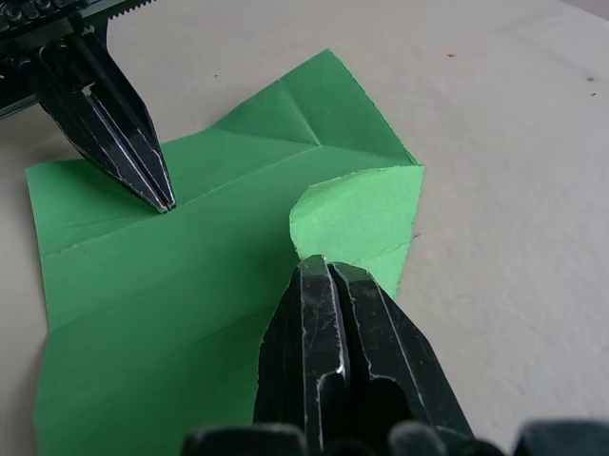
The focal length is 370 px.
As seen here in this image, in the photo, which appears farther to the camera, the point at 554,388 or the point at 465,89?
the point at 465,89

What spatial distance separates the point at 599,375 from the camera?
94 mm

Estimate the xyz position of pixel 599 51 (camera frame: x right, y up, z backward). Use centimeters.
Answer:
(15.0, 8.9, -18.6)

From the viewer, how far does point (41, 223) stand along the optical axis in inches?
5.69

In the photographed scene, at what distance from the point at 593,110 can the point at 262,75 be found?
0.16 m

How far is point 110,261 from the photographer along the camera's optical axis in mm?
132

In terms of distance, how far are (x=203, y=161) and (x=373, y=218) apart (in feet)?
0.27

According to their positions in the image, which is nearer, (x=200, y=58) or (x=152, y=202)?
(x=152, y=202)

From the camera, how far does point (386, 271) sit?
119 mm

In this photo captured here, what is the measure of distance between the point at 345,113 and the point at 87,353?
13.1 centimetres

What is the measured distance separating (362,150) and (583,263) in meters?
0.09

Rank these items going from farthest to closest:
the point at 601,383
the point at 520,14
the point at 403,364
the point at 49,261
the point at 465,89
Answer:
the point at 520,14
the point at 465,89
the point at 49,261
the point at 601,383
the point at 403,364

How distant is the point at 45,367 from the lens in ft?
0.36

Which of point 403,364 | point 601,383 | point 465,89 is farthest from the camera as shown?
point 465,89

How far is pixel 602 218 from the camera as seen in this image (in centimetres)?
12.4

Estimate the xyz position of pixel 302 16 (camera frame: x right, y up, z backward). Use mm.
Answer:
(-1, 135, -237)

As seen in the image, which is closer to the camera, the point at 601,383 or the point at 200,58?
the point at 601,383

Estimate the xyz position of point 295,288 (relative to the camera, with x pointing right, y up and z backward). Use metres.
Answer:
(-0.002, -0.012, -0.075)

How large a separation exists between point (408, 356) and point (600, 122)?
15.5 centimetres

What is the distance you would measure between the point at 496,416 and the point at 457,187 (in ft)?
0.26

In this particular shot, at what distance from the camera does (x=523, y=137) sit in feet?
0.50

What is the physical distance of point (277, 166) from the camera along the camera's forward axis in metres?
0.15

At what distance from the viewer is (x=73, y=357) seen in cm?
11.1
